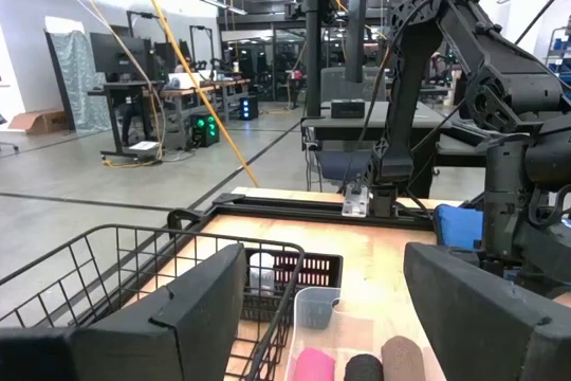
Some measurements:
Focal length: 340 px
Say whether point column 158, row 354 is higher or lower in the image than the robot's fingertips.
Lower.
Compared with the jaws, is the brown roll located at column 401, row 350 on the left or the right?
right
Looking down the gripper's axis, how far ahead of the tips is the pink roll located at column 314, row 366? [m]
0.153
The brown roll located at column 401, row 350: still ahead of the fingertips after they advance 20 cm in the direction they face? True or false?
False.
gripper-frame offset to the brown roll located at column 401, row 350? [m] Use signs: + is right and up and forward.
(0.093, -0.201, 0.164)
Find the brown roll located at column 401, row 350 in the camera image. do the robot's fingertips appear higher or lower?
Higher.
